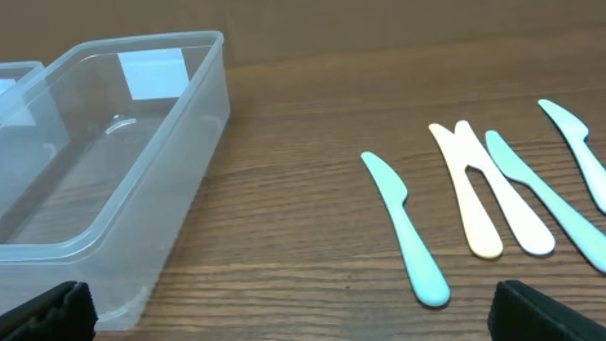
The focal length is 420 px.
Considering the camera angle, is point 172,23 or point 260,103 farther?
point 172,23

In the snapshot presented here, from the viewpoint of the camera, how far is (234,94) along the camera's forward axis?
54.7 cm

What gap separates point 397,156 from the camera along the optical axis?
40.8 cm

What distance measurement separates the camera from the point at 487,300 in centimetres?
28.1

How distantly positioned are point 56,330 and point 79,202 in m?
0.369

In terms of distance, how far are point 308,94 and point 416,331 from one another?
32.7 cm

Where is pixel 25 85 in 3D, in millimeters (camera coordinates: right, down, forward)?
(-279, -85, 403)

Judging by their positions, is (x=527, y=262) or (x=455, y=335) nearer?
(x=455, y=335)

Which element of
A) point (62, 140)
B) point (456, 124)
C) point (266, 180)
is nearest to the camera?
point (266, 180)

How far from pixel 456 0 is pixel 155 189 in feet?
1.578

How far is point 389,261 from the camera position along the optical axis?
31.3 centimetres

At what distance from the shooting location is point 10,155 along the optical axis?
1.296 ft

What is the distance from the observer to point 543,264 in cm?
29.8

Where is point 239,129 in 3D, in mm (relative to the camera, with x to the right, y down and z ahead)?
(-73, -47, 479)

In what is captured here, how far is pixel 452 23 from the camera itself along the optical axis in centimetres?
58.7

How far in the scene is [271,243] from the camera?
1.114ft

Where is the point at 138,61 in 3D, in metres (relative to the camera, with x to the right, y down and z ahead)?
(-0.192, -0.128, 0.476)

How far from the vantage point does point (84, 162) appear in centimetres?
46.2

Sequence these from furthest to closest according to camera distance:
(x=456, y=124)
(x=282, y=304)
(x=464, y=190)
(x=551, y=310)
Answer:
1. (x=456, y=124)
2. (x=464, y=190)
3. (x=282, y=304)
4. (x=551, y=310)

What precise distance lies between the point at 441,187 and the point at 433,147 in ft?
0.193

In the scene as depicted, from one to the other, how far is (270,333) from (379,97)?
31.6cm

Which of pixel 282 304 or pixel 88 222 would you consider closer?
pixel 282 304

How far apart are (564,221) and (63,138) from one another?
50.4 centimetres
